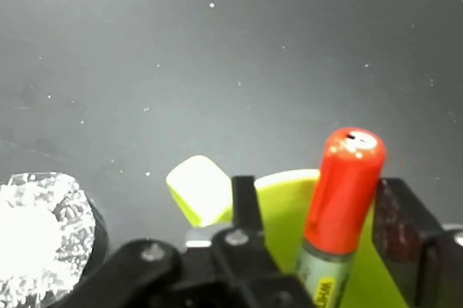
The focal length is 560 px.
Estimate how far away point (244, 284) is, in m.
0.101
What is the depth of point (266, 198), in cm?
18.7
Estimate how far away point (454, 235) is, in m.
0.128
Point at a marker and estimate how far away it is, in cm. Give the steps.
Position in the image: (353, 158)
Opposite edges: (308, 215), (360, 230)
Apparent span = √((360 - 308)² + (230 - 215)²) = 54 px
True span ≈ 1.6 cm
Depth = focal length · true span / apparent span = 560 · 1.6 / 54 = 16.6 cm
